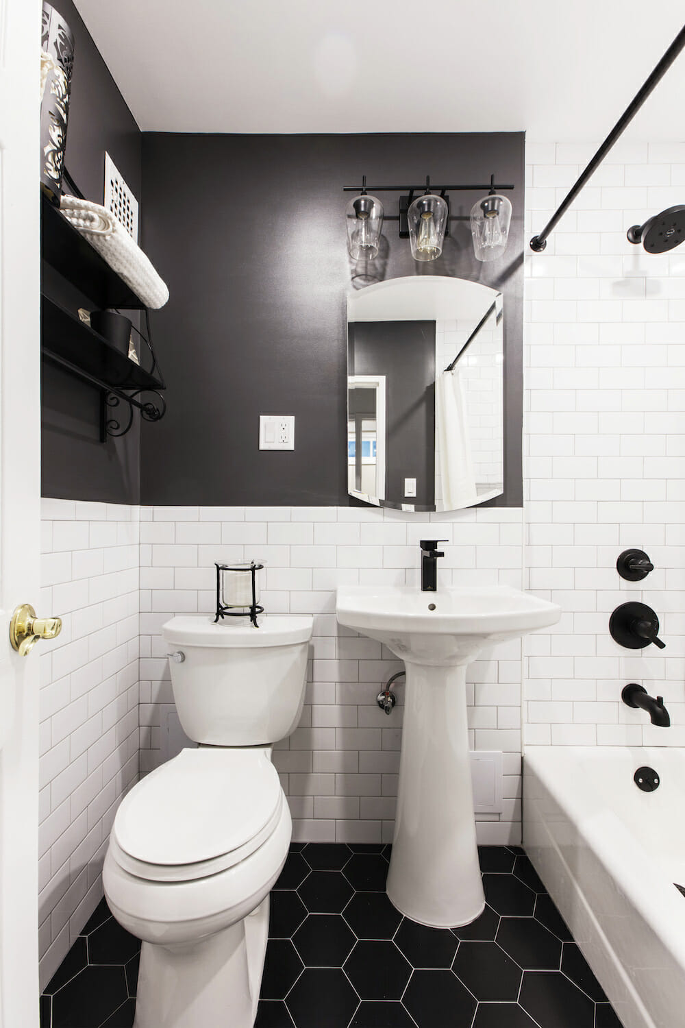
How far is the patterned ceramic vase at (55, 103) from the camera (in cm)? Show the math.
Opposite edges: (56, 10), (56, 204)
True span ~ 35.5 cm
Span in pixels = 204 - 10 = 194 px
Focal length ~ 520 px
Depth = focal length * true span / span in pixels = 520 * 35.5 / 194 = 95.2 cm
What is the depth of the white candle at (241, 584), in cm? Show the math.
Opposite edges: (241, 566), (241, 607)
True span ~ 12.6 cm
Span in pixels = 607 - 566 = 41 px
Depth = focal length * true span / span in pixels = 520 * 12.6 / 41 = 159.8 cm
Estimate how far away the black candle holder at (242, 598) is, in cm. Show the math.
Opposite edges: (254, 560), (254, 627)
True span ~ 20.0 cm
Span in pixels = 627 - 560 = 67 px
Depth = focal length * true span / span in pixels = 520 * 20.0 / 67 = 155.2 cm
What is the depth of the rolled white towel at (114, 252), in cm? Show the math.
Opposite edges: (68, 195), (166, 303)
True span ~ 32.4 cm
Span in pixels = sqrt((166 - 68)**2 + (303 - 195)**2) = 146 px
Depth = focal length * true span / span in pixels = 520 * 32.4 / 146 = 115.4 cm
